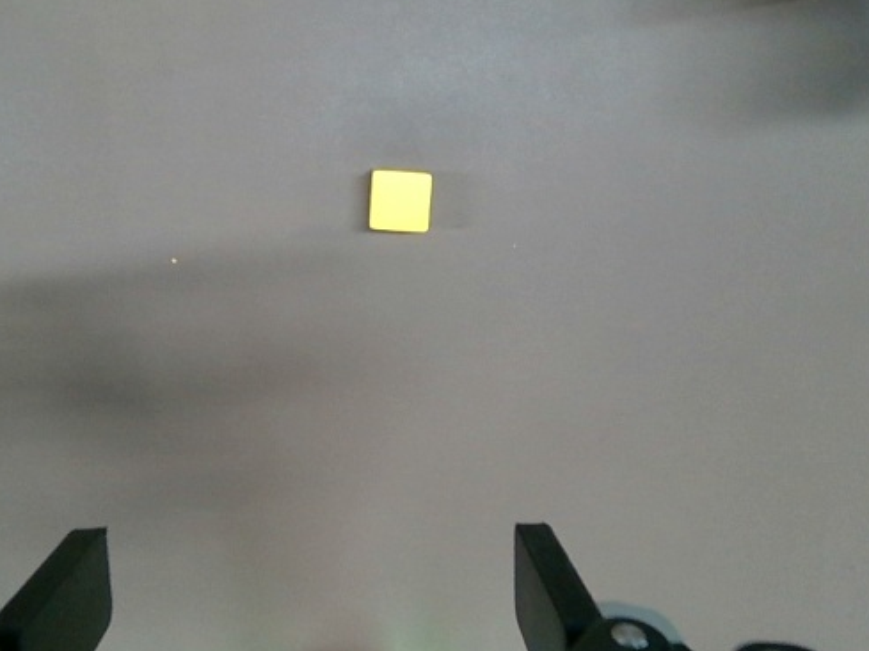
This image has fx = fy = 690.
- What is the forward (approach-axis) distance from the jaw tips to the block at pixel <402, 198>? Reply in plain English.
- About 42.1 centimeters, forward only.
- What move in the plane normal to the approach direction makes the tool tip face the block at pixel <402, 198> head-on? Reply in plain English.
- 5.2 centimeters right and 8.6 centimeters up in the tool frame.
